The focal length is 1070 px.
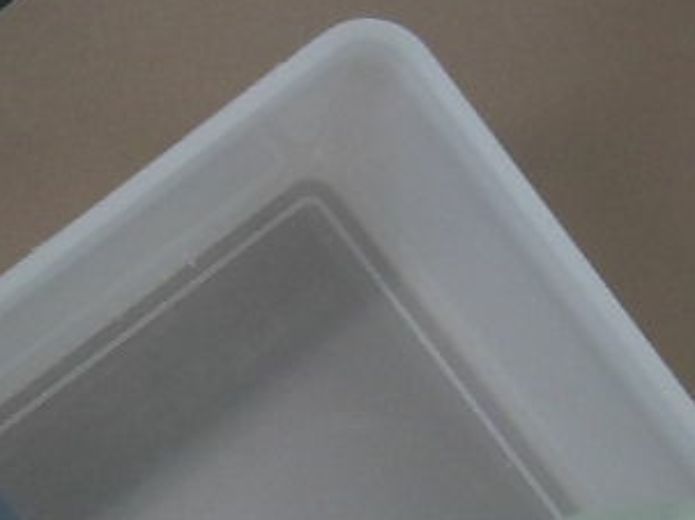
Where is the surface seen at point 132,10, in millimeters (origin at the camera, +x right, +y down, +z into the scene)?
(-62, -72, 313)

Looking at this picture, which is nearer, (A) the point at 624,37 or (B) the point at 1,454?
(B) the point at 1,454

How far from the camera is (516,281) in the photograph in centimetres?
26.0

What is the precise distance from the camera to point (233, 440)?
0.991ft

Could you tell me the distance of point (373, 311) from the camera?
31.2 centimetres

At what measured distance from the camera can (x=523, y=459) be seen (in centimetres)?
31.3

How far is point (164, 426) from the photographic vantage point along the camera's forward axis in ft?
0.983

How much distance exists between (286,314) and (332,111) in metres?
0.071

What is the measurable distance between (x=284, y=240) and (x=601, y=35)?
0.381 ft

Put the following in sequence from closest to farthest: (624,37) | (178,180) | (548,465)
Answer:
(178,180) < (548,465) < (624,37)

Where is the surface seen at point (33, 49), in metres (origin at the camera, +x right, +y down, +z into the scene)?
(-0.090, -0.060, 0.307)

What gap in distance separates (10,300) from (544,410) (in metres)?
0.162

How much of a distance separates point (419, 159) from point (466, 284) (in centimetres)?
4.6

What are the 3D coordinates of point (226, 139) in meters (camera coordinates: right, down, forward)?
(-0.025, -0.024, 0.218)

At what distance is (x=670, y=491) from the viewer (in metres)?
0.260

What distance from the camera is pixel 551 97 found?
1.081 feet

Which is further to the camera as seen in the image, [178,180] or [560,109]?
[560,109]

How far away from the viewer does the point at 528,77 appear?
12.96 inches

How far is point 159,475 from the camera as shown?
0.298 m

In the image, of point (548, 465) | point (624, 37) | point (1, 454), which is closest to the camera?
point (1, 454)

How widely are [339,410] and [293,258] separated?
4.6 centimetres

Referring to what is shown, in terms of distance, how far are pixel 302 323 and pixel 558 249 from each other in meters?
0.102
